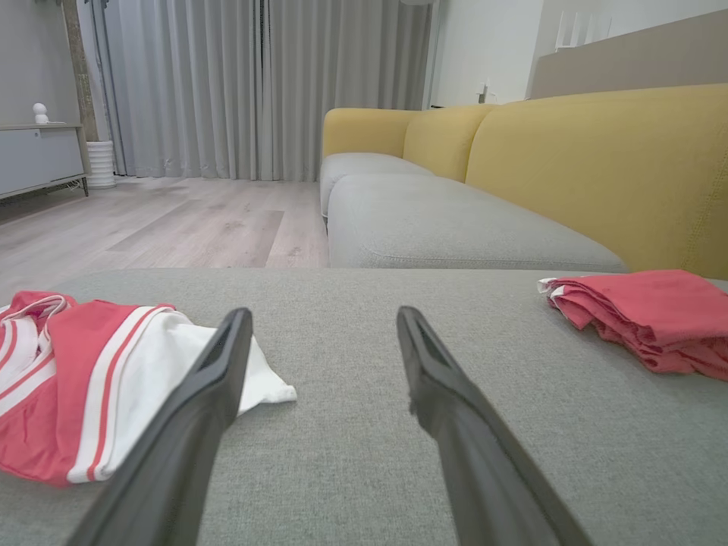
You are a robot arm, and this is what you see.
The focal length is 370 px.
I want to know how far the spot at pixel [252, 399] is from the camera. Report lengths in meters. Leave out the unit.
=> 0.229
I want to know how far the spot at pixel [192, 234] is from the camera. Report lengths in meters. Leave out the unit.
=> 1.803
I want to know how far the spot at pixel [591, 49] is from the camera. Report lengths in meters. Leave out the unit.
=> 1.462
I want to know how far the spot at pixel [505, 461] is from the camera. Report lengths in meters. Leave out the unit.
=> 0.064
